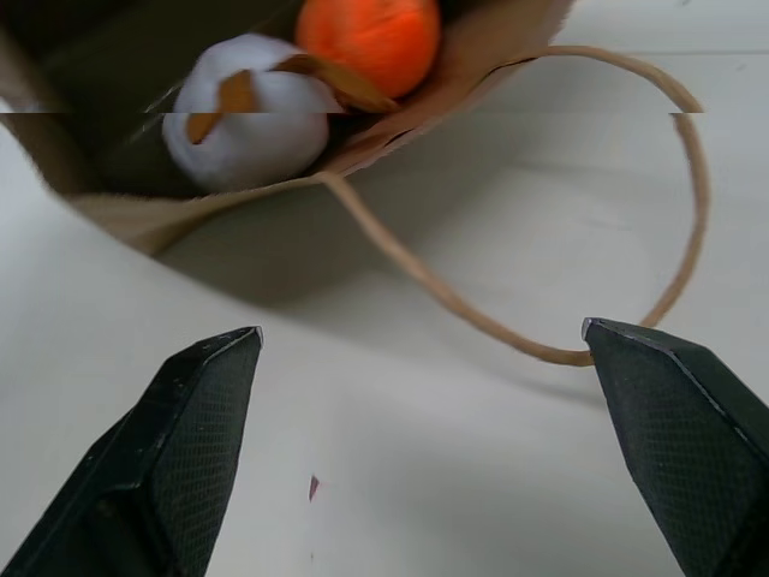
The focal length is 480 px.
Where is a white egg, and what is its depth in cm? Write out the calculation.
Location: (255, 149)
Opposite edges: (180, 167), (300, 76)
Span in pixels = √((300 - 180)² + (167 - 76)²) = 151 px
Real span ≈ 6.7 cm
Distance = focal length × real span / span in pixels = 480 × 6.7 / 151 = 21.3 cm
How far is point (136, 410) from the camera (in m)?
0.066
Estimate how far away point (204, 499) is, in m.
0.071
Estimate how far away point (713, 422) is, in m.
0.064
